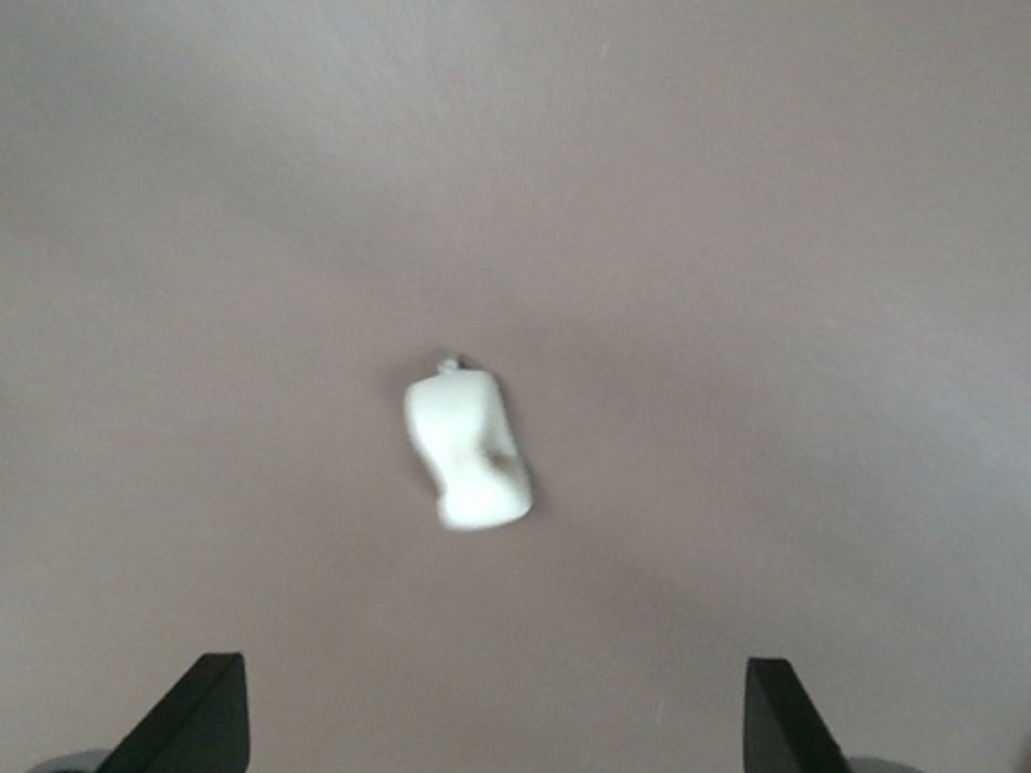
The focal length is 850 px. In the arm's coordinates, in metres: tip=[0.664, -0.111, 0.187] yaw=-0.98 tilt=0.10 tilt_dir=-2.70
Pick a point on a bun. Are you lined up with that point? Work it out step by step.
Bun: pixel (464, 446)
Spot straight below the gripper: (531, 449)
Gap right in the image ≈ -0.026 m
Gap up in the image ≈ 0.006 m
Image right, in the arm's axes = (cos(yaw), sin(yaw)) = (cos(-0.98), sin(-0.98)) = (0.557, -0.830)
Image up, in the arm's axes = (-sin(yaw), cos(yaw)) = (0.830, 0.557)
Move = gap right × image right + gap up × image up = -0.026 × (0.557, -0.830) + 0.006 × (0.830, 0.557) = (-0.010, 0.025) m
Target = tip + move = (0.664, -0.111) + (-0.010, 0.025) = (0.654, -0.086) m
Distance to move = √((-0.010)² + 0.025²) = 0.027 m
Lined up (within 0.02 m)? 0.027 ≥ 0.02, so no
